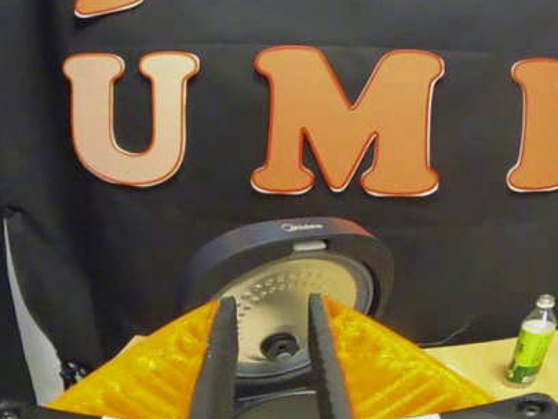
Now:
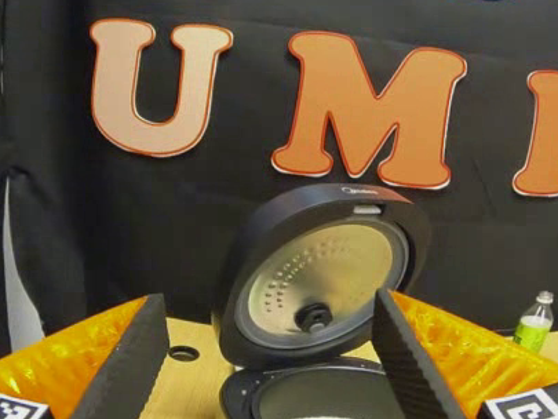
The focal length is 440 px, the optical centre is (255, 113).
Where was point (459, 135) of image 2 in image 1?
[443, 138]
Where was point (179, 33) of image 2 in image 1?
[147, 63]
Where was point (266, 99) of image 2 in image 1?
[239, 121]
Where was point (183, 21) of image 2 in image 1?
[150, 49]
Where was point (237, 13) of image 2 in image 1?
[203, 35]
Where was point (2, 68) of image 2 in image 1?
out of view
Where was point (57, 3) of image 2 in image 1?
[30, 42]
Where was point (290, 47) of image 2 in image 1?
[257, 65]
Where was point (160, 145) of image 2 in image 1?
[141, 175]
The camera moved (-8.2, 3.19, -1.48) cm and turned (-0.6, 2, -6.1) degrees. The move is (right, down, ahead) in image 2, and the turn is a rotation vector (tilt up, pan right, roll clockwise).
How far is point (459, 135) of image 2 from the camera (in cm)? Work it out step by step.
Match in image 1: (443, 138)
Lens distortion: too large to triangulate
Depth by eye ≈ 81.2 cm
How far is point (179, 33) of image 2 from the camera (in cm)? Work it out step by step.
Match in image 1: (147, 63)
Lens distortion: too large to triangulate
Depth by eye ≈ 88.8 cm
